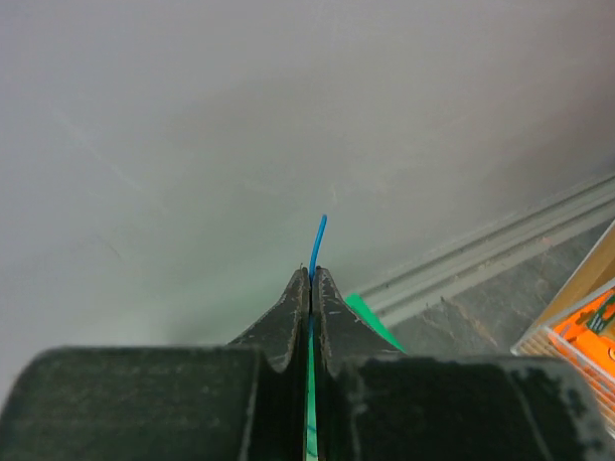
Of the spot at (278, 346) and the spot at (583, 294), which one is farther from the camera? The spot at (583, 294) is farther.
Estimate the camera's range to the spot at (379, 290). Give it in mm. Around 498 mm.
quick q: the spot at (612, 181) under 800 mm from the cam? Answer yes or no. Yes
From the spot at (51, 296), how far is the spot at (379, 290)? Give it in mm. Estimated: 348 mm.
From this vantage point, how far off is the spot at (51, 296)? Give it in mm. Around 291 mm.
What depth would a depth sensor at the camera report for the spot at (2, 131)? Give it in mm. The spot at (2, 131) sits about 189 mm away.
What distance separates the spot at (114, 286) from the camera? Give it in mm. Maybe 311 mm.
